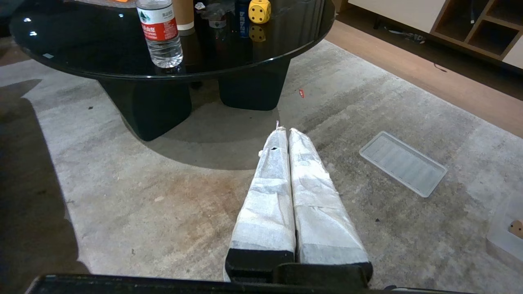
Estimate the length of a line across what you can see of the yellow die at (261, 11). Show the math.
True size: about 5.7 cm
Edge pixels: (249, 11), (270, 11)
Size in pixels = 270 - 249 = 21 px
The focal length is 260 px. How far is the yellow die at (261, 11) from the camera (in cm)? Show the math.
Distance from the camera = focal length * true size / size in pixels = 260 * 5.7 / 21 = 70.6 cm
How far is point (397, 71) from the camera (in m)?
1.399
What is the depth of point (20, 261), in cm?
69.8
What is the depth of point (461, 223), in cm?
80.5
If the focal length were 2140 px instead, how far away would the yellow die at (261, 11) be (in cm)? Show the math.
Distance from the camera = focal length * true size / size in pixels = 2140 * 5.7 / 21 = 580.9 cm
